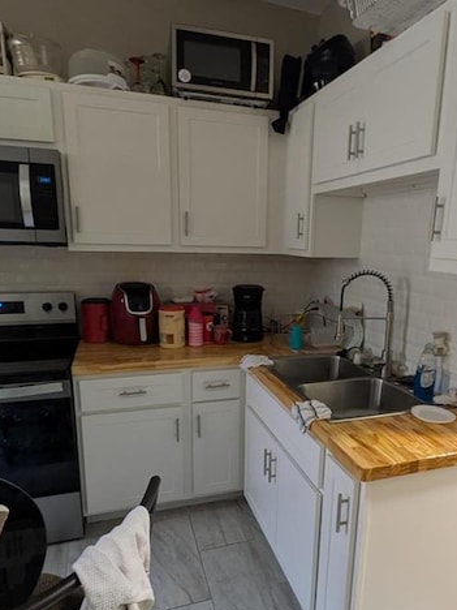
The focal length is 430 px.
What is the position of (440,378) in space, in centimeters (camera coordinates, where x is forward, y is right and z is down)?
(163, 86, 30)

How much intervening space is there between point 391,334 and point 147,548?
148 cm

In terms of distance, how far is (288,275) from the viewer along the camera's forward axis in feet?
9.40

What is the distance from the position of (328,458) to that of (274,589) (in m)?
0.88

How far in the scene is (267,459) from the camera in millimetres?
1901

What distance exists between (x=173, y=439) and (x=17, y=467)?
0.72 meters

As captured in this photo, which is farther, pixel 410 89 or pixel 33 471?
pixel 33 471

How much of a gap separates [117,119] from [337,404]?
1.74 m

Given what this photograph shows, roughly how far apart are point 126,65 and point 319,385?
1.96 m

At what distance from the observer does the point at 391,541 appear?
1.19 metres

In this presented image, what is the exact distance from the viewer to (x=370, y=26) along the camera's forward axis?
160 centimetres

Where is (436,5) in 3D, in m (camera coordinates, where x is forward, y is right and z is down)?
(1.42, 0.68, -0.95)

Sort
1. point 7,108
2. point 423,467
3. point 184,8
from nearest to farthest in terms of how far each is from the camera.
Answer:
point 423,467
point 7,108
point 184,8

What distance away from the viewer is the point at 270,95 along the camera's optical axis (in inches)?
93.3

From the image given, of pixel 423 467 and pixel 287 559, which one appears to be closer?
pixel 423 467

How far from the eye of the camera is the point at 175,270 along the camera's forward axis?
2689 millimetres

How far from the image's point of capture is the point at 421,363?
1.66m

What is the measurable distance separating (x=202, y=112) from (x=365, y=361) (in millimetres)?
1531

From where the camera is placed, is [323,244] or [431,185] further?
[323,244]

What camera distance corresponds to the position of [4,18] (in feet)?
7.80

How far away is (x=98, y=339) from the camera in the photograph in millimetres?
2469

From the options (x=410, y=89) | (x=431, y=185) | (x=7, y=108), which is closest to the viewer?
(x=410, y=89)

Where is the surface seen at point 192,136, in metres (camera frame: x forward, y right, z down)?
(2.34, -0.17, -0.85)
